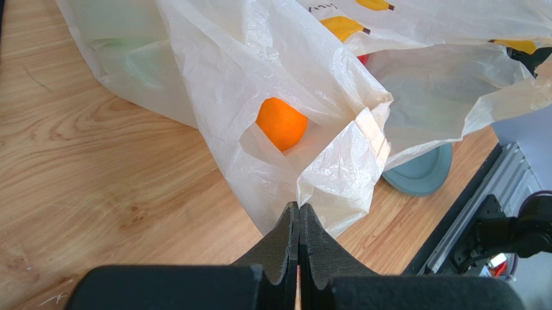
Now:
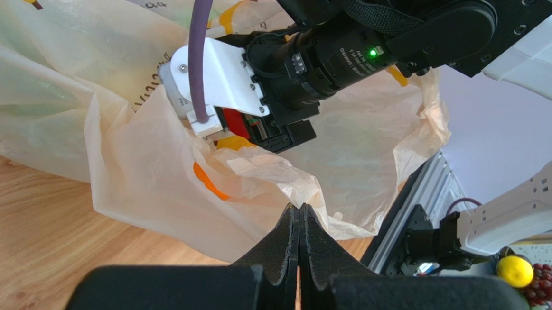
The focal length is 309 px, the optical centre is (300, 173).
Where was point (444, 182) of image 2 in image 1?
[520, 177]
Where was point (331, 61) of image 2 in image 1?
moved
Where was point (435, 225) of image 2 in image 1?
[510, 216]
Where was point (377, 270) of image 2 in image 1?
[443, 256]
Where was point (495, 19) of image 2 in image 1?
moved
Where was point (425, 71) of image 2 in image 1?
moved
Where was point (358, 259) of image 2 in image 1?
[425, 237]
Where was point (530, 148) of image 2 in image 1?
out of view
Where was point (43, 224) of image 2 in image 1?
[152, 154]
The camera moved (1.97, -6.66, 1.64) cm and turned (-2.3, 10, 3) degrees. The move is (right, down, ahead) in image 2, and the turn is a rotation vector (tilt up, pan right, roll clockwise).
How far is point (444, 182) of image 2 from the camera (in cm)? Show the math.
In image 1: (520, 177)
Lens distortion: small
Without the rotation = (520, 177) rotated by (2.3, -10, -3) degrees = (447, 156)
Disparity in y = 156 - 182 = -26 px
Pixels from centre = 156 - 173 = -17 px
Depth = (focal length · move down - pixels from centre · move ahead) / disparity = (309 · (-6.66) - (-17) · 1.64) / (-26) = (-2057.94 - (-27.88)) / (-26) = -2030.06 / (-26) = 78.1 cm
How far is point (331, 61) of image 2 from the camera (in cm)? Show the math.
In image 1: it moved, so can't triangulate
Depth ≈ 22.6 cm
